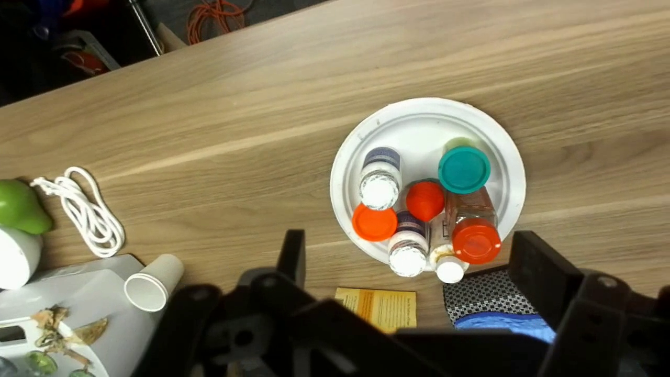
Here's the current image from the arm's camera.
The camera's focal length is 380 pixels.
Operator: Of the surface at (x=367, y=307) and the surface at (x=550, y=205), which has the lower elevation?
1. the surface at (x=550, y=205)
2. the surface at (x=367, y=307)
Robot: 1
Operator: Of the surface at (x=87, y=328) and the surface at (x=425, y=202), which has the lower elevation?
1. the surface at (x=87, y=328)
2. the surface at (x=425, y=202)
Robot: 2
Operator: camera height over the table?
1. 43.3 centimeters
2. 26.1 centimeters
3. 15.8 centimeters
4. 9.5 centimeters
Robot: 1
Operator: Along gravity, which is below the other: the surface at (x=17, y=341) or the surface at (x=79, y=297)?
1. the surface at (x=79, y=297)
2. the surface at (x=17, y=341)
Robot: 1
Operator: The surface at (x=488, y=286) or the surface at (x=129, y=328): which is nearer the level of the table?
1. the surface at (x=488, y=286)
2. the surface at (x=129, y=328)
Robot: 1
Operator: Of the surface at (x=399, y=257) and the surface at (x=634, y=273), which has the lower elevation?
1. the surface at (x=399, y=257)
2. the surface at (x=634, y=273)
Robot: 2
